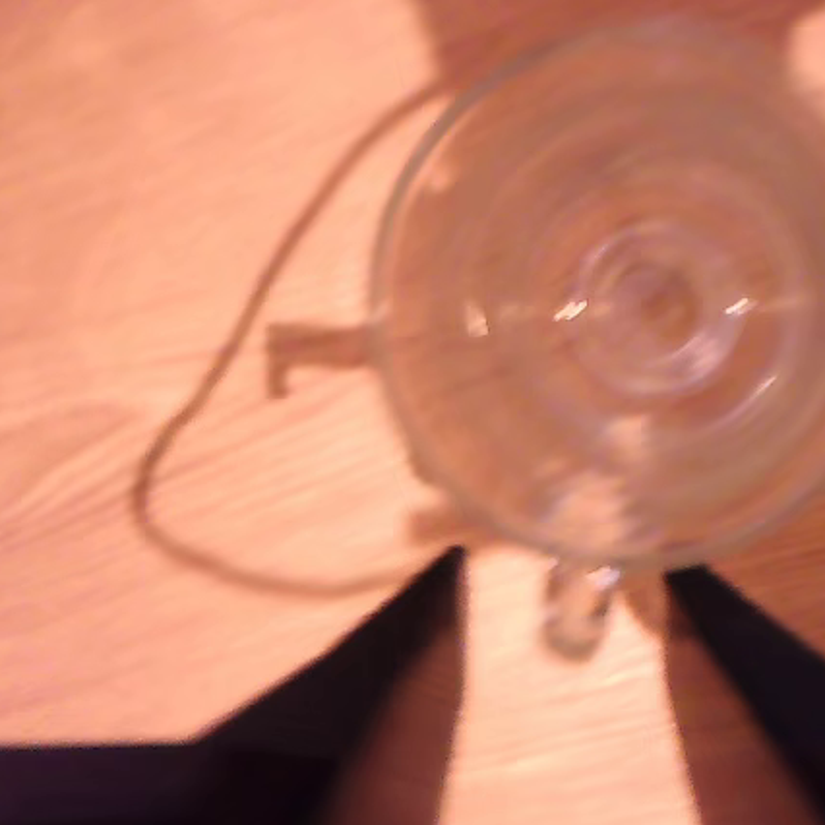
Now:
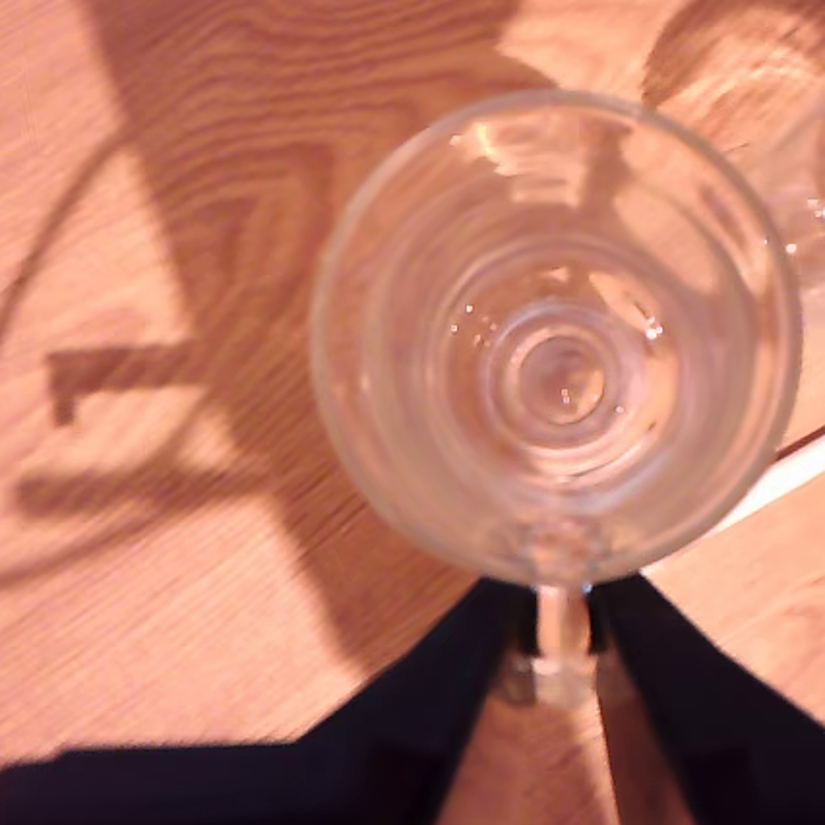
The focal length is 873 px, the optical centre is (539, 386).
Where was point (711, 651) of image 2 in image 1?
on the gripper
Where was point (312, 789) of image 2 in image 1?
on the gripper
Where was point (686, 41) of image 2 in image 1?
out of view
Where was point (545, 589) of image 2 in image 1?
moved
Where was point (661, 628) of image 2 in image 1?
on the gripper
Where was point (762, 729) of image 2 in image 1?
on the gripper
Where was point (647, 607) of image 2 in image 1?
on the gripper
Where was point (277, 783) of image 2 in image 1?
on the gripper
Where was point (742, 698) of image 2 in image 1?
on the gripper
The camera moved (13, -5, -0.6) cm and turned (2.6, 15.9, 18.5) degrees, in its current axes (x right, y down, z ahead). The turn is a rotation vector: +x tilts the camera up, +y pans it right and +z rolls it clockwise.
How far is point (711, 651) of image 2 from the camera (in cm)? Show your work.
In image 1: it moves with the camera, so can't triangulate
Estimated depth ≈ 9.6 cm
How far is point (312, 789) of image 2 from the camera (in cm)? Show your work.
In image 1: it moves with the camera, so can't triangulate
Estimated depth ≈ 5.5 cm
